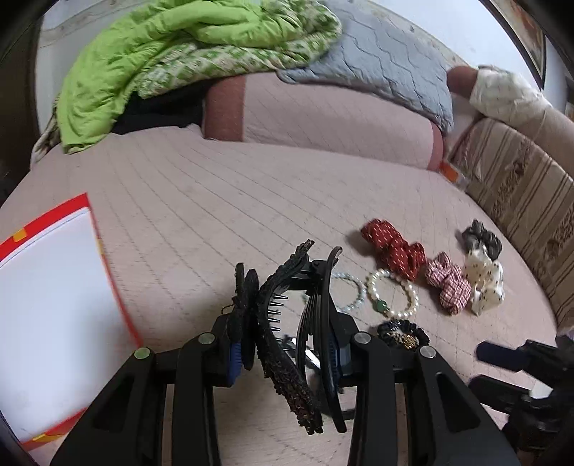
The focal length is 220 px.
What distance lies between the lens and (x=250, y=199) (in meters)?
0.30

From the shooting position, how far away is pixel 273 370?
0.07 m

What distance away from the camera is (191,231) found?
23.8cm

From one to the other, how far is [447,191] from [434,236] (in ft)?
1.08

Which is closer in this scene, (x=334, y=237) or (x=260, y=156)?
(x=334, y=237)

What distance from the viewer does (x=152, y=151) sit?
1.184ft

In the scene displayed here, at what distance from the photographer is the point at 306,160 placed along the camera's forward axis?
44.4 centimetres

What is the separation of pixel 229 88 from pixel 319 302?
0.54 meters

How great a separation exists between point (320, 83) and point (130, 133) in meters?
0.50

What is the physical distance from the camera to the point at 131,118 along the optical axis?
1.296 ft

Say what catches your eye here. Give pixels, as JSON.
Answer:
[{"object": "red-rimmed white tray", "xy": [53, 317]}, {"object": "green blanket", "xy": [161, 57]}]

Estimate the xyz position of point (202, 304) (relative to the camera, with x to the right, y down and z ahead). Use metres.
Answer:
(-0.072, 0.057, 0.178)

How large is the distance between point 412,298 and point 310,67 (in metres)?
0.55

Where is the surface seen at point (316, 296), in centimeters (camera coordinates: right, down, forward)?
(1.4, 2.6, 9.7)

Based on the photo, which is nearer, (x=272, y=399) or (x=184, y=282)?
(x=272, y=399)

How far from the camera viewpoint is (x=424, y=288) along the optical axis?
0.786 feet

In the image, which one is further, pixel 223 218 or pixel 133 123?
pixel 133 123

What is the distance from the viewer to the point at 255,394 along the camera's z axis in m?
0.13
